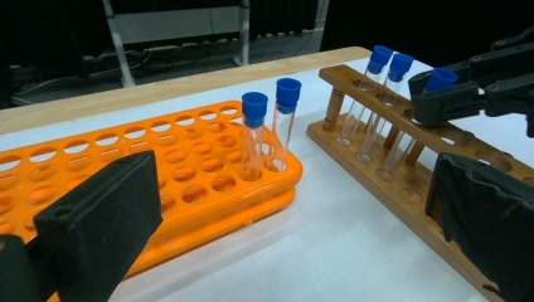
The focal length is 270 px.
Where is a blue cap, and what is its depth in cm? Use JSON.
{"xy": [255, 98], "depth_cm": 17.3}
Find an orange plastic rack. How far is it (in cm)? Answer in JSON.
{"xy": [214, 203], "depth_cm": 18.8}
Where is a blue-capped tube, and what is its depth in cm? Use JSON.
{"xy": [287, 84], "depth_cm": 18.0}
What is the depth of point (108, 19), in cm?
136.5
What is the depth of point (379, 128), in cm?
26.3
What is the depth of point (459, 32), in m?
0.93
